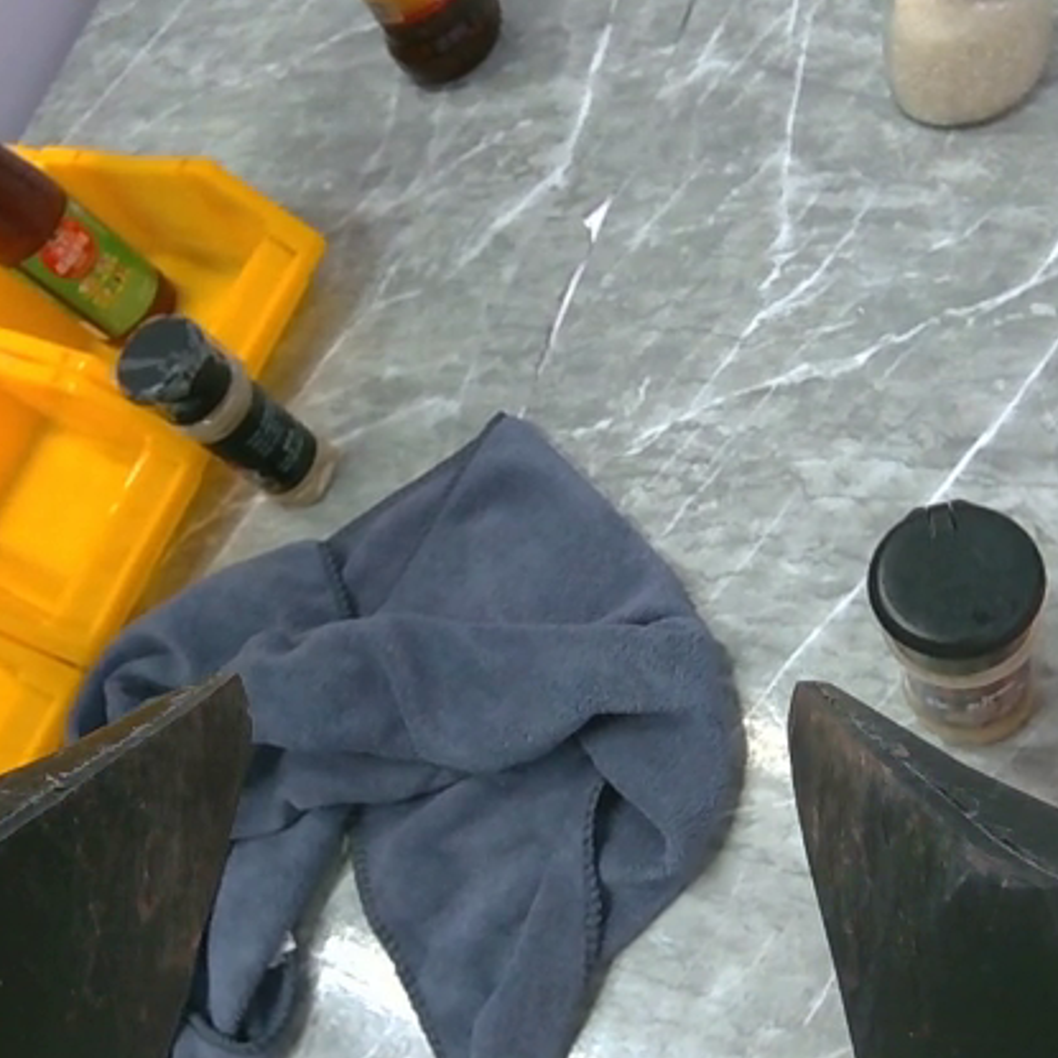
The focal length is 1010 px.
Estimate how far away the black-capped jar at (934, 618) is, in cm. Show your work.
Actual span ≈ 3.7 cm
Edge pixels: (875, 612), (1037, 630)
Apparent span = √((1037 - 875)² + (630 - 612)²) = 163 px
Distance from the camera = focal length · actual span / apparent span = 1010 · 3.7 / 163 = 22.9 cm
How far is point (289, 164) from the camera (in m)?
0.583
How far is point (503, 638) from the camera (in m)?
0.379
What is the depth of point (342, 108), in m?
0.582
